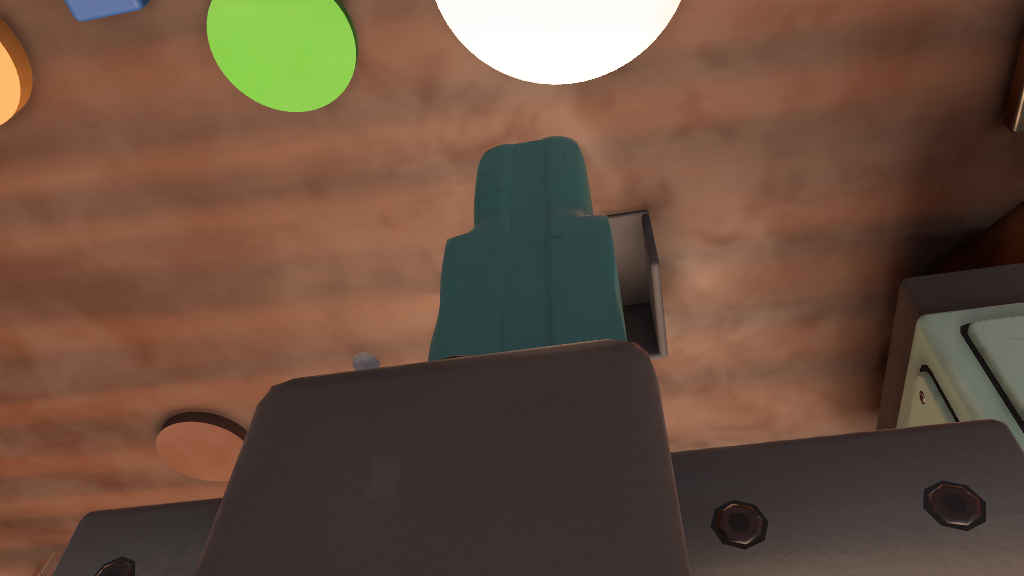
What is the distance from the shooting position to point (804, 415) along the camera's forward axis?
1.486ft

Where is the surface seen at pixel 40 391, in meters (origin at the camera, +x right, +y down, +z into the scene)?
(-0.285, 0.062, 0.455)

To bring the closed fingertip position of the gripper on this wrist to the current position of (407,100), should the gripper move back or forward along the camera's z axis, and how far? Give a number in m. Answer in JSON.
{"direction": "forward", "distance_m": 0.171}

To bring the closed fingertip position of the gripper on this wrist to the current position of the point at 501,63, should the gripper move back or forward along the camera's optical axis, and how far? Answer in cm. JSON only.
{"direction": "forward", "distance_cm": 15.3}

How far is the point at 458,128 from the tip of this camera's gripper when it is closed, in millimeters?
188

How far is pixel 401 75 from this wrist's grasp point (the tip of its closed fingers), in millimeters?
186

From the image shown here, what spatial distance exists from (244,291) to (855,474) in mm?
375

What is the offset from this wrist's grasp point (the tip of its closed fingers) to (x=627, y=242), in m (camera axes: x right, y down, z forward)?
(0.051, -0.004, 0.213)

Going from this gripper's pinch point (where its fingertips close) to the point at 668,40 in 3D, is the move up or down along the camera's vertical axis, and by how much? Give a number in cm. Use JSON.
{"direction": "up", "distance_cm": 8.2}

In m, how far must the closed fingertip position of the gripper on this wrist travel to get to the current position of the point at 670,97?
0.189

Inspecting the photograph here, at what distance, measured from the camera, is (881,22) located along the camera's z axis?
301 millimetres

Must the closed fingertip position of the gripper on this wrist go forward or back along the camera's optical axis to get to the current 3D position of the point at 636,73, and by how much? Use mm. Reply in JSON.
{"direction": "forward", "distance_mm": 160}

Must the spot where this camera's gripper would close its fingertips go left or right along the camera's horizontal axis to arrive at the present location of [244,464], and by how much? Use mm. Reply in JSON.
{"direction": "left", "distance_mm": 25}

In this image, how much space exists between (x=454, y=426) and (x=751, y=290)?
363 millimetres

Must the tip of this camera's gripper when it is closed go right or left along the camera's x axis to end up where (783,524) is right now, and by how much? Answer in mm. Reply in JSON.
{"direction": "right", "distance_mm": 18}

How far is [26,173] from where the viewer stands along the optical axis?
35.6 cm

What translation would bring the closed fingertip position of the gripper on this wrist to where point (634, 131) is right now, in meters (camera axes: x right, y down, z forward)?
(0.049, -0.051, 0.178)

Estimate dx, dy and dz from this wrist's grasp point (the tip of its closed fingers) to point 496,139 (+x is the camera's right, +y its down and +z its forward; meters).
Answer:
(-0.013, -0.048, 0.182)

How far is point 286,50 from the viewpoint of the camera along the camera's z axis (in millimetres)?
309
